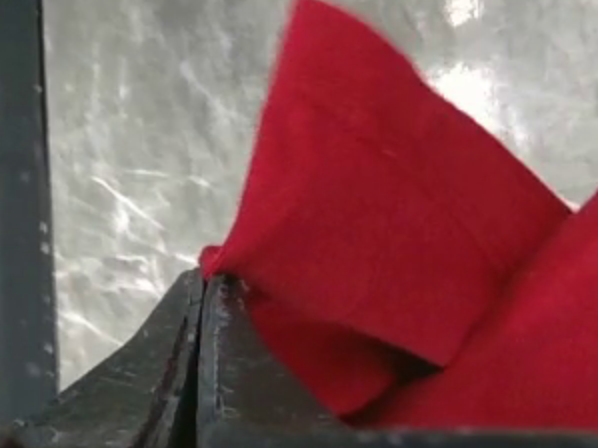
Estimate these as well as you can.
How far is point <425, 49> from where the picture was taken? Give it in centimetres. 30.6 centimetres.
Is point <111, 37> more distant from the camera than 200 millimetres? Yes.
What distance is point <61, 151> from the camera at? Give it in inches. 15.8 inches.
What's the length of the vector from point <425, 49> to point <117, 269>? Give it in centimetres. 18.3 centimetres.
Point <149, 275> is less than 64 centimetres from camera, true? Yes.
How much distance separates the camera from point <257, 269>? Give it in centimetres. 14.7 centimetres.
